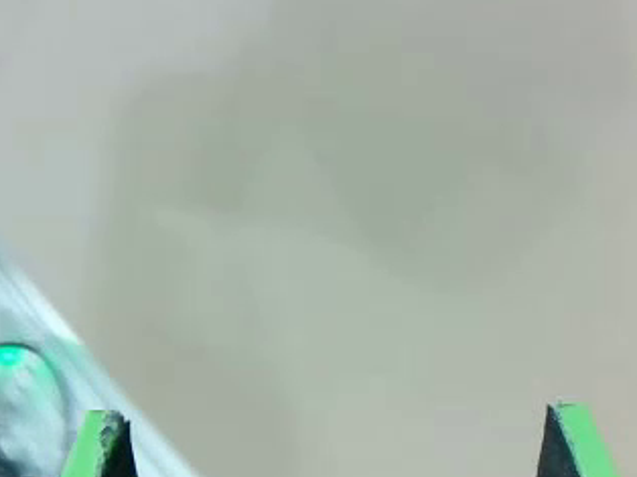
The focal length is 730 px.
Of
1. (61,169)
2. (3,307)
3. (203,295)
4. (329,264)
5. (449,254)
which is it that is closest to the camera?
(449,254)

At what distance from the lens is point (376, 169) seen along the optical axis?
0.471 meters

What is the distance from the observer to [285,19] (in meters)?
0.530

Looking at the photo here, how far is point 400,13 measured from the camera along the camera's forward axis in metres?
0.478

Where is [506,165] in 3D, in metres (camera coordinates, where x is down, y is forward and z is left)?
(-0.043, 0.424, -0.111)

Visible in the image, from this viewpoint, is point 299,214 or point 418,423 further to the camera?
point 299,214

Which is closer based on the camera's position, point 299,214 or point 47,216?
point 299,214

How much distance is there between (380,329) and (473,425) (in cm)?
8.4

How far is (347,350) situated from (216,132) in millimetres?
199

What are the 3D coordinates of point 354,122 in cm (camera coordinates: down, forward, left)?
(-7.7, 48.6, -2.4)

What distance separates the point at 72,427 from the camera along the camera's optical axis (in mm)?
790

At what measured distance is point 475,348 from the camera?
41.8 centimetres

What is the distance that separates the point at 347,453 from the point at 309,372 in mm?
59

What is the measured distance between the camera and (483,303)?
41.9 centimetres

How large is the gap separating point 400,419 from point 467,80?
8.36 inches

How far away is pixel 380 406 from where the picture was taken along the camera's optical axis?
17.54 inches

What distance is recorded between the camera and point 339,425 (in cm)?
45.9
